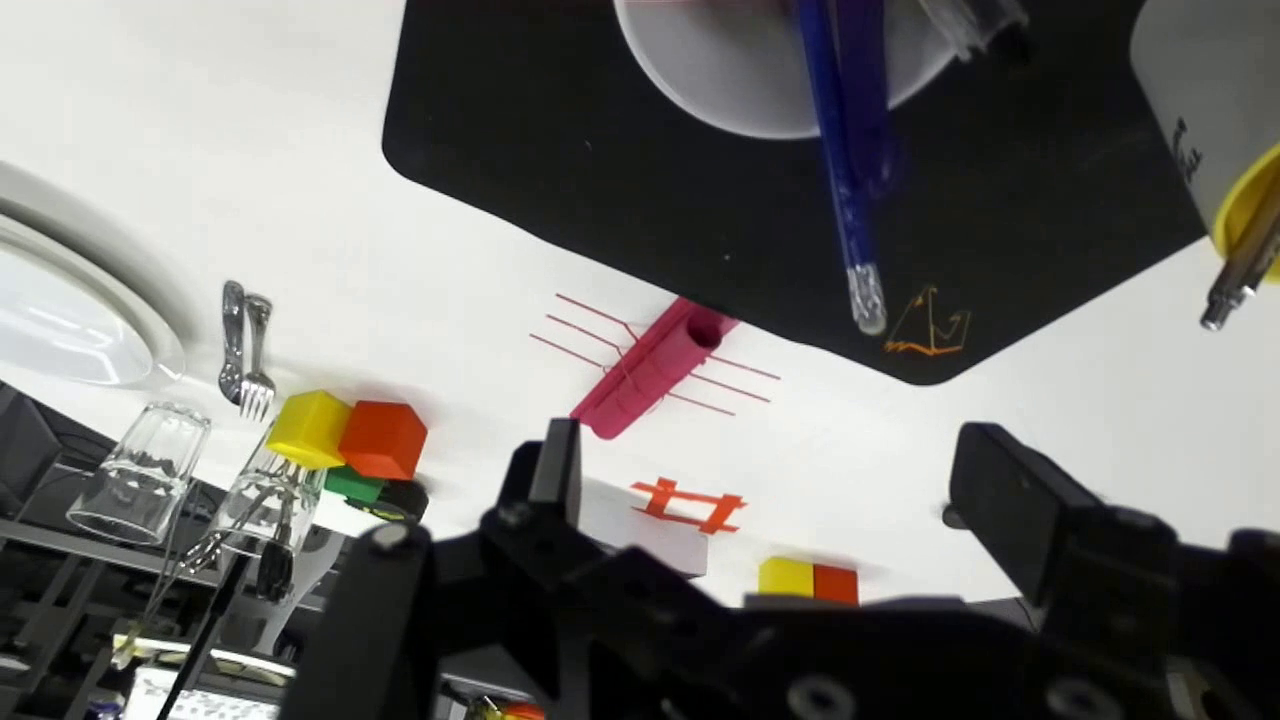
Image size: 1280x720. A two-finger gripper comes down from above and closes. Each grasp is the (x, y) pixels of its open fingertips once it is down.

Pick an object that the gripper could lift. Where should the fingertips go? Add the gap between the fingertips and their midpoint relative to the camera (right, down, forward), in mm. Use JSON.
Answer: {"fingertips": [[611, 348], [683, 385]], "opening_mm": 62, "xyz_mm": [5, 3, 502]}

